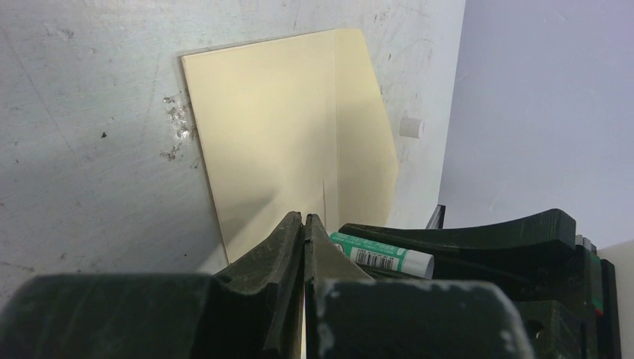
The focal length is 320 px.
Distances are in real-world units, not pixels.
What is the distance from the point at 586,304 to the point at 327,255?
0.108m

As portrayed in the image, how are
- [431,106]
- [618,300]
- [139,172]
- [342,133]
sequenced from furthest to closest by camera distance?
[431,106]
[342,133]
[618,300]
[139,172]

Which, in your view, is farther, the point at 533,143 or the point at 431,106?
the point at 533,143

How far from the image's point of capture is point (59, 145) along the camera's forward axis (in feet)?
0.280

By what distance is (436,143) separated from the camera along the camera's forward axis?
1.697ft

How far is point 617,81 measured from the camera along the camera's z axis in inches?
19.05

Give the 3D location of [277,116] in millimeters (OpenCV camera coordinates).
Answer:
(-19, -33, 159)

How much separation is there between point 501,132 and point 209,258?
610mm

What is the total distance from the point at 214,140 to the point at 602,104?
24.77 inches

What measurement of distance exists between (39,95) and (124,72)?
0.023 metres

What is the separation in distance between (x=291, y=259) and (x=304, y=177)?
0.325ft

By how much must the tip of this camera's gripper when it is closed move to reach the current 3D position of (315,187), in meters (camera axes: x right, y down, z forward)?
(0.005, -0.014, 0.057)

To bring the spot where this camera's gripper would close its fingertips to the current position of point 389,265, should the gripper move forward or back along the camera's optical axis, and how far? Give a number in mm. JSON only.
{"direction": "forward", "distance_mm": 25}

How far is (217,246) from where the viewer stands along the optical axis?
0.144 metres

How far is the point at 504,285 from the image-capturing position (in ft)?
0.531

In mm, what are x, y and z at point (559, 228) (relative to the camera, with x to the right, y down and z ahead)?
(109, 20, 142)

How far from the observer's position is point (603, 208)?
1.867 feet

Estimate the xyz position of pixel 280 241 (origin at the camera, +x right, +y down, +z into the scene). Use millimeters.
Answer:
(-11, 19, 104)

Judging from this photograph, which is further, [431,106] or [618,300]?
[431,106]

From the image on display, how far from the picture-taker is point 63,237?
9.1 centimetres

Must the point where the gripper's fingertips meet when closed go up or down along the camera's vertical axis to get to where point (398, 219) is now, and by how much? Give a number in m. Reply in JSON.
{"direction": "down", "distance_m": 0.029}

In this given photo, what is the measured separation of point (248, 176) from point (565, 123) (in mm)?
605

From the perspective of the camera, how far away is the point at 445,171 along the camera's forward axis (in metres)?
0.683

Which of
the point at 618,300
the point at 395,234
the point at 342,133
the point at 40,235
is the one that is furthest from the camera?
the point at 342,133

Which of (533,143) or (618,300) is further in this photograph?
(533,143)

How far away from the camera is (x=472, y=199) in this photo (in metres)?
0.683

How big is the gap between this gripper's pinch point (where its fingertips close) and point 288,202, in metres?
0.036
